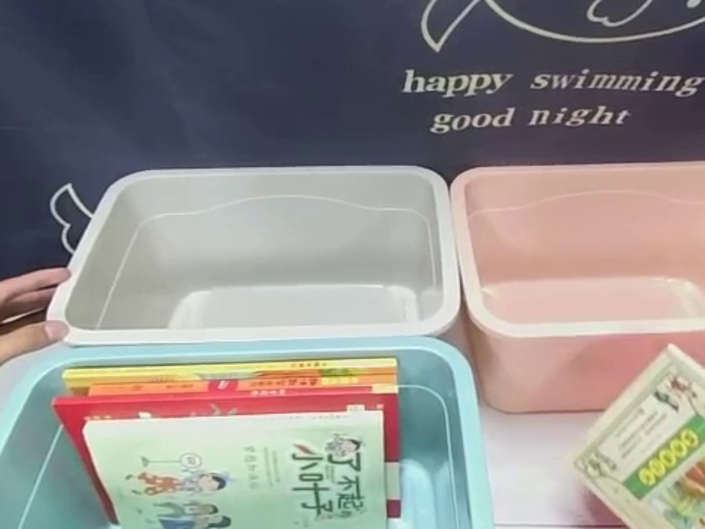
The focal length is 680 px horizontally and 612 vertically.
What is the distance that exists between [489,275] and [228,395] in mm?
359

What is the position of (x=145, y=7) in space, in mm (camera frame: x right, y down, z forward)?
(-156, -218, 525)

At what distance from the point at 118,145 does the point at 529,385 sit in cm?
44.5

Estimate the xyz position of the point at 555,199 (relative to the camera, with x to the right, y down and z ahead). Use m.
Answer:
(0.205, -0.072, 0.668)

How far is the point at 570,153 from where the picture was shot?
2.054 ft

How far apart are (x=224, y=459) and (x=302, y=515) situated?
0.088m

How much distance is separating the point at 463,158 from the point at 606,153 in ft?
0.451

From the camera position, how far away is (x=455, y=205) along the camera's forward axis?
612mm

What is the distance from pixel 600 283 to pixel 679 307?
0.295ft

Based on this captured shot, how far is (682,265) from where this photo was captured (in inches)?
27.32

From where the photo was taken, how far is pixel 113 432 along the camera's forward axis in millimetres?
502

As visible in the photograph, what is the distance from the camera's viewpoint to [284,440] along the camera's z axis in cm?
50.3

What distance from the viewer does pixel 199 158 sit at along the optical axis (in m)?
0.649

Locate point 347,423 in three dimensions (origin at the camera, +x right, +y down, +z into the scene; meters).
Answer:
(-0.003, 0.128, 0.498)

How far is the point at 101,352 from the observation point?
20.61 inches

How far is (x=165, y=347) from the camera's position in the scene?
20.61 inches

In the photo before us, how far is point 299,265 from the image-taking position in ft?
2.550

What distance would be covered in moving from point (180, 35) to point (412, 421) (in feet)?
1.294
